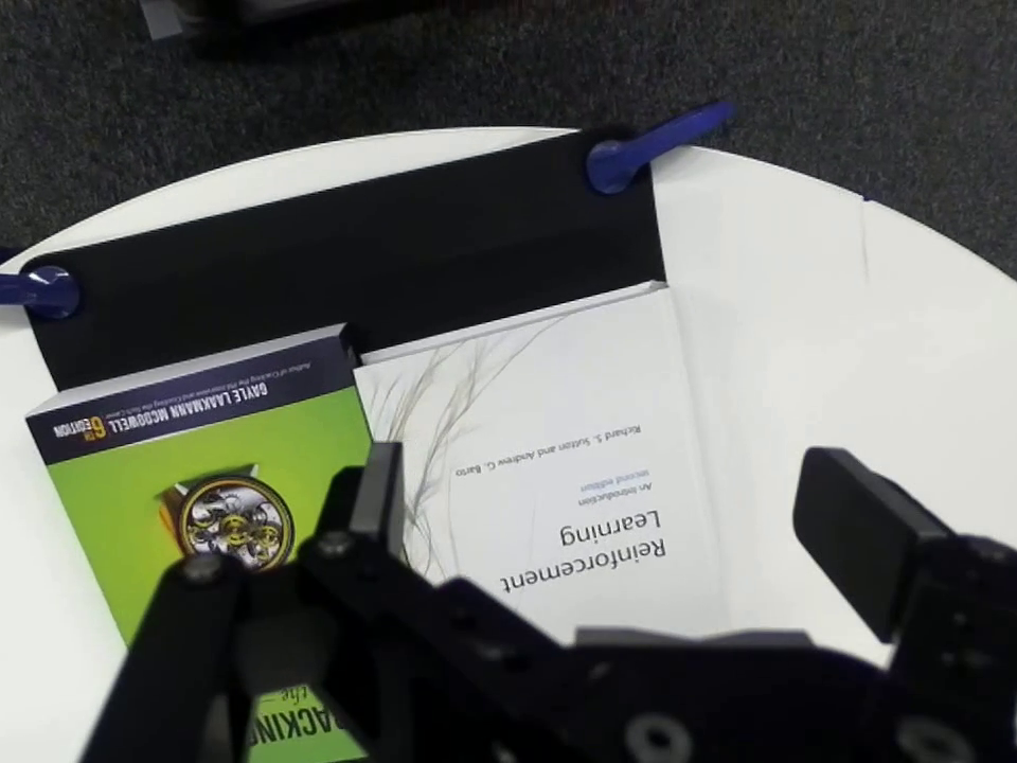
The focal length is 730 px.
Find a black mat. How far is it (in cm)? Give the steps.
Pixel: (339, 265)
Endpoints: (38, 340), (652, 199)
Size in the image = sqrt((652 - 38)^2 + (340 - 199)^2) = 630 px
Physical size: about 37.1 cm
Depth = focal length * physical size / size in the image = 730 * 37.1 / 630 = 43.0 cm
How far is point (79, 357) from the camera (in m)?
0.433
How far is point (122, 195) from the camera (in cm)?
111.6
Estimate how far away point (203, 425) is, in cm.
39.6
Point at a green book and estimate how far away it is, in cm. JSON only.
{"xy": [116, 497], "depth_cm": 40.4}
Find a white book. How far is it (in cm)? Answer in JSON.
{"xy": [551, 445], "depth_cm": 41.6}
